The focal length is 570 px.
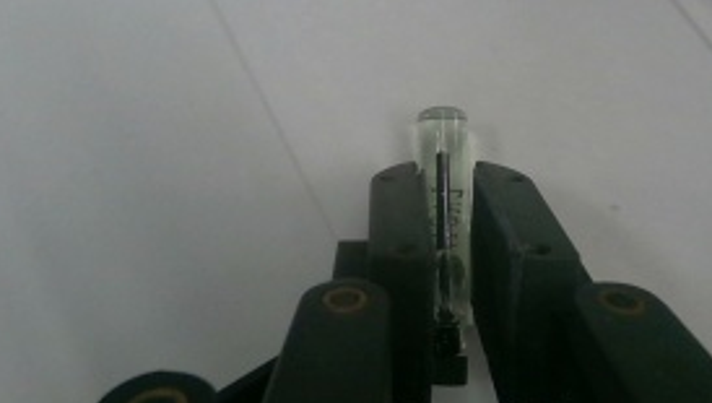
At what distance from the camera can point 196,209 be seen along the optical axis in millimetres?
126

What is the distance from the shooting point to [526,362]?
72mm

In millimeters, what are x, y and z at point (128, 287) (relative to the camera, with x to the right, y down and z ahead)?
(-48, 18, 124)

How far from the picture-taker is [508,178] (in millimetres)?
92

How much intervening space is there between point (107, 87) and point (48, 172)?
24 mm

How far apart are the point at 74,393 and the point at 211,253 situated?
0.04 meters

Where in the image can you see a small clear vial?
(443, 178)

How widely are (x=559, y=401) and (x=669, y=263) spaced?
2.10 inches

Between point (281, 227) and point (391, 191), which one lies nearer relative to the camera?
point (391, 191)

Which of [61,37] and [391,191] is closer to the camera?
[391,191]

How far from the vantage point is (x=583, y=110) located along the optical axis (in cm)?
11.8

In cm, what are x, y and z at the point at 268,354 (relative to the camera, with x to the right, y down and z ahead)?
(-1.7, 3.1, 11.7)

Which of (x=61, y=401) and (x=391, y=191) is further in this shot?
(x=61, y=401)

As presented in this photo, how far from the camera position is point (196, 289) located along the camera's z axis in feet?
0.40

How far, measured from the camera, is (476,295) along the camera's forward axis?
0.288ft

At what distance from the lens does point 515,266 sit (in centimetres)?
7.1

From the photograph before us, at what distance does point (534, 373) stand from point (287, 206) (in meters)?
0.07

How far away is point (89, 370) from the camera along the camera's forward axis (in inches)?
4.77
